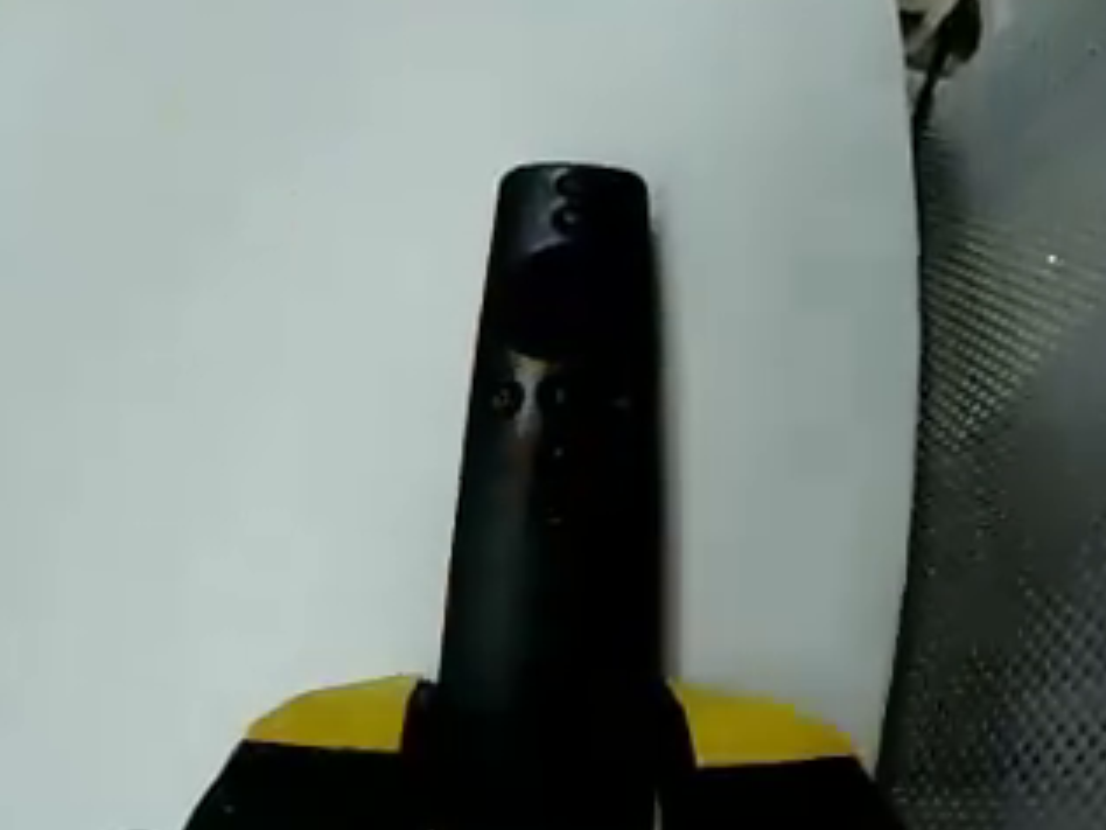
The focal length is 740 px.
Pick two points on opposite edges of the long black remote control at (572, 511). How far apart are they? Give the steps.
True size ≈ 3.5 cm
Edges: (458, 503), (664, 519)
Apparent size = sqrt((664 - 458)^2 + (519 - 503)^2) = 207 px
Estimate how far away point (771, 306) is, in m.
0.166
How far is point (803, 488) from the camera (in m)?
0.140
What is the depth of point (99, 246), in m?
0.180
